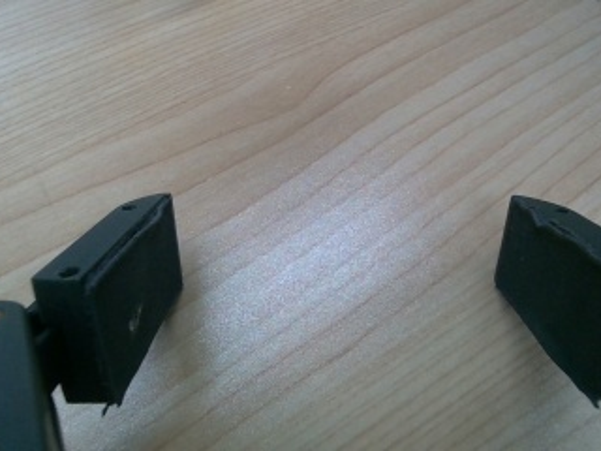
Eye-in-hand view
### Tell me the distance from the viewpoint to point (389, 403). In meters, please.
About 0.092 m.

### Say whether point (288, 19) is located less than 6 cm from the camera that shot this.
no

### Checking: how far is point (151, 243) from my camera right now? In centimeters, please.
I'd say 7.8 cm.

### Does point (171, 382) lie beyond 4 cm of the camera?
yes

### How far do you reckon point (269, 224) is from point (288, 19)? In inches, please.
About 3.1 in, straight-line.

